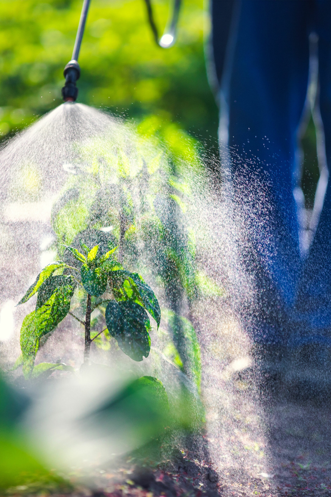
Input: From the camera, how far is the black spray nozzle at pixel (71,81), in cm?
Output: Along the camera's viewing axis, the black spray nozzle at pixel (71,81) is 80.6 centimetres out.
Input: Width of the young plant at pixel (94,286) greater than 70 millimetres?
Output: yes
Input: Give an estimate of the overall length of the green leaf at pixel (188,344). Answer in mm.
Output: The physical length of the green leaf at pixel (188,344) comes to roughly 117 millimetres.
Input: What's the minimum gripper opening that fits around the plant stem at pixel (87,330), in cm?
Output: The plant stem at pixel (87,330) measures 0.7 centimetres across.
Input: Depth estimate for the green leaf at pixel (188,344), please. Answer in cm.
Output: The estimated depth of the green leaf at pixel (188,344) from the camera is 80.1 centimetres.
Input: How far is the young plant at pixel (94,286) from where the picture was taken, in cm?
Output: The young plant at pixel (94,286) lies at roughly 66.6 centimetres from the camera.
